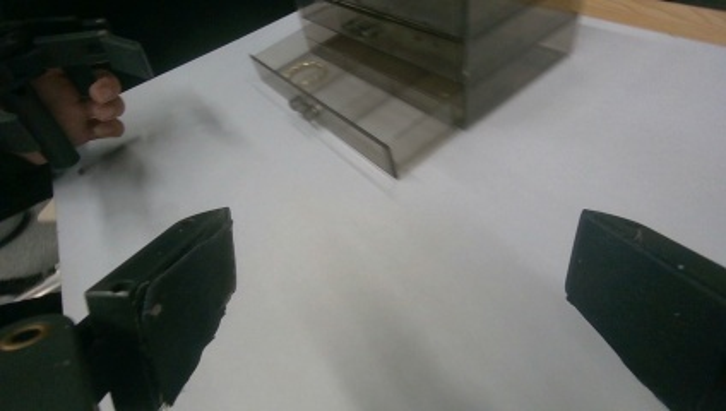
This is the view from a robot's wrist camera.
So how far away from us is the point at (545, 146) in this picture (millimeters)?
The depth is 261 millimeters.

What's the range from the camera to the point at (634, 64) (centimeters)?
I'd say 30 centimeters.

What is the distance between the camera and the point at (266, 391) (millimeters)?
About 190 millimeters.

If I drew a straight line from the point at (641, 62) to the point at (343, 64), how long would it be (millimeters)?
About 256 millimeters, straight-line.

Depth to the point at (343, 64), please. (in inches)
Looks like 15 inches.

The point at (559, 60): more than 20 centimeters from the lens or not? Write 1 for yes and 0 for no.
1

